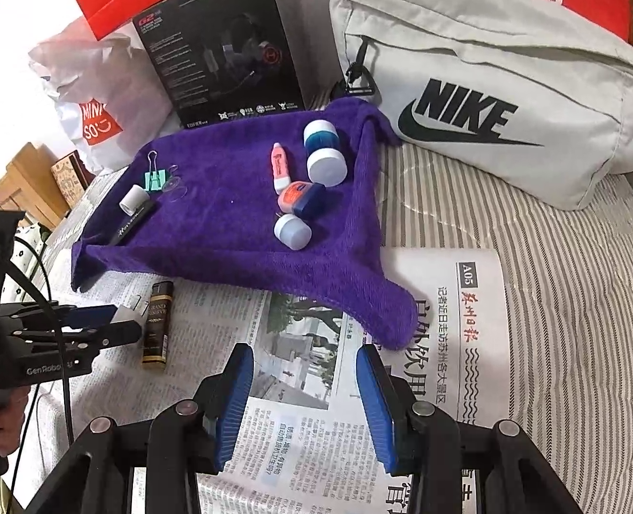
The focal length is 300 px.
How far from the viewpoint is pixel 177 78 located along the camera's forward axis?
1.151ft

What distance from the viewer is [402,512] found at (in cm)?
11.1

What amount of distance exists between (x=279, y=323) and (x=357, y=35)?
28.0 centimetres

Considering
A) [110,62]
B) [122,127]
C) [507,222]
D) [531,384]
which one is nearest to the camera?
[531,384]

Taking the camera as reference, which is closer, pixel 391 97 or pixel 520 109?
pixel 520 109

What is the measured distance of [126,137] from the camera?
37.7cm

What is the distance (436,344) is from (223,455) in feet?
0.490

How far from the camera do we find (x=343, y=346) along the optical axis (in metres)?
0.190

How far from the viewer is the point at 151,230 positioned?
0.983 ft

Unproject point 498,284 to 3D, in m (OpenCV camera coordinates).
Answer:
(0.128, 0.017, 0.180)

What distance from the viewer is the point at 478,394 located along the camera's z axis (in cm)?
14.8

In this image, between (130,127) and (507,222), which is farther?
(130,127)

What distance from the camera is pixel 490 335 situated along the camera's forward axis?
0.539ft

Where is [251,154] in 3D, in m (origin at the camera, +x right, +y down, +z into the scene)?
(-0.077, -0.125, 0.340)

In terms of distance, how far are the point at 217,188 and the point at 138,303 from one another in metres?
0.152

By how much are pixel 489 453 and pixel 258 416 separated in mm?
149

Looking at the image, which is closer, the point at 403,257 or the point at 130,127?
the point at 403,257

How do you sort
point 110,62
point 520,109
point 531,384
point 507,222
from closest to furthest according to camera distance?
point 531,384, point 520,109, point 507,222, point 110,62

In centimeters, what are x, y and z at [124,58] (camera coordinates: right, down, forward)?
(-28.9, -31.5, 30.7)

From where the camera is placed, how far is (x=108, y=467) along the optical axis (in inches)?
1.77

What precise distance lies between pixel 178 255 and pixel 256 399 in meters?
0.126

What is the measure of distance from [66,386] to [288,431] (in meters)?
0.148

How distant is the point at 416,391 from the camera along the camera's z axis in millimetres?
160
